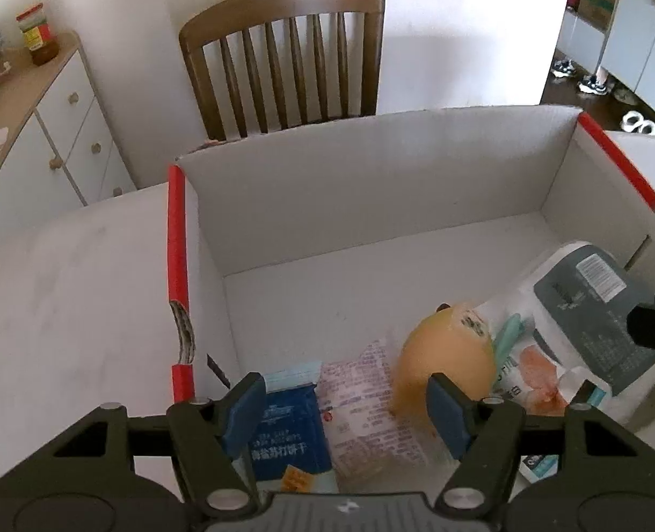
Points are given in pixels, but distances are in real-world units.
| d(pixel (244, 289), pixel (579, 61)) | 280.5 centimetres. |
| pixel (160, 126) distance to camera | 92.7 centimetres. |
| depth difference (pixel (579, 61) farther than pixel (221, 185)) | 180.2 centimetres. |
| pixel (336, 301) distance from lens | 27.1 centimetres. |
